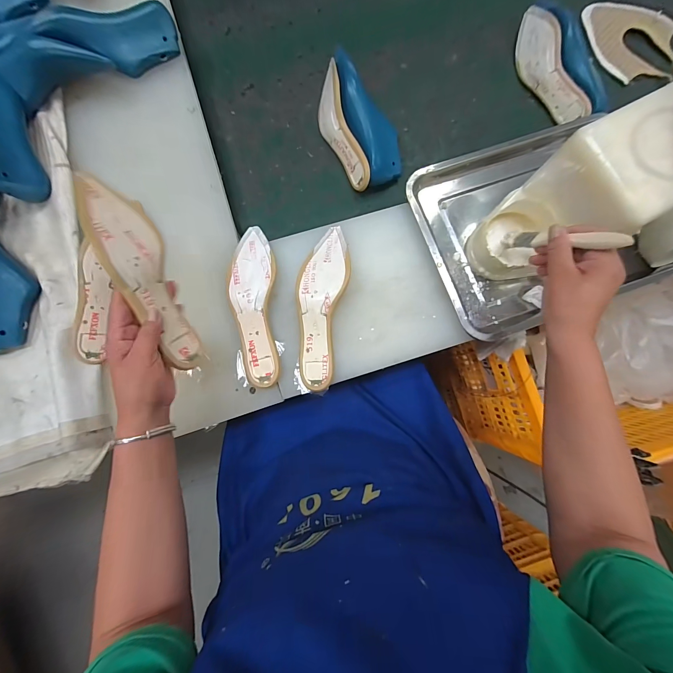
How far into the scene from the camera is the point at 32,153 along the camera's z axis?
47.6 centimetres

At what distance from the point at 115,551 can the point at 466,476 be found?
1.349 feet

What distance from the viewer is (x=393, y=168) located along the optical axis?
548 mm

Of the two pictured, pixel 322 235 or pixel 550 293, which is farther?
pixel 322 235

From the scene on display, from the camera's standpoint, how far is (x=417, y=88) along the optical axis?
599 millimetres

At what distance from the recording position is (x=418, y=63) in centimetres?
61.1

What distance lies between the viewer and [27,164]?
46.9 cm

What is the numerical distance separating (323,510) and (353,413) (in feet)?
0.55

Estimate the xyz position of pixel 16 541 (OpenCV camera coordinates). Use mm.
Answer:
(-1098, 705, 1089)

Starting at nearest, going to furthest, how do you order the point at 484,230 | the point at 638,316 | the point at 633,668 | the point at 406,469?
the point at 633,668 < the point at 406,469 < the point at 484,230 < the point at 638,316

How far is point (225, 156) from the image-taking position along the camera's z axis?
56.0cm

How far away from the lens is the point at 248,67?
602mm

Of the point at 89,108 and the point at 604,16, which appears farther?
the point at 604,16

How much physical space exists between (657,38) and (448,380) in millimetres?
870

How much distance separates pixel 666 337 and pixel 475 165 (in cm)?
70.0

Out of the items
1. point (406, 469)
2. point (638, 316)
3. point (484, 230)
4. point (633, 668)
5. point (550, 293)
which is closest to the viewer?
point (633, 668)

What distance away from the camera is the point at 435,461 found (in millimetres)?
425

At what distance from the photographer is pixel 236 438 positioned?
51.4 cm

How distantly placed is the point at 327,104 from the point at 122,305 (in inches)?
18.86

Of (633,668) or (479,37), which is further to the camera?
(479,37)

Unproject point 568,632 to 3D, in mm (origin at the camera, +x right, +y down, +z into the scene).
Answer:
(159, 202, 223)

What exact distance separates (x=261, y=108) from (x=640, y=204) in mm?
603

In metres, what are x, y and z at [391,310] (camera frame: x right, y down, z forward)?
(0.084, -0.041, 0.491)
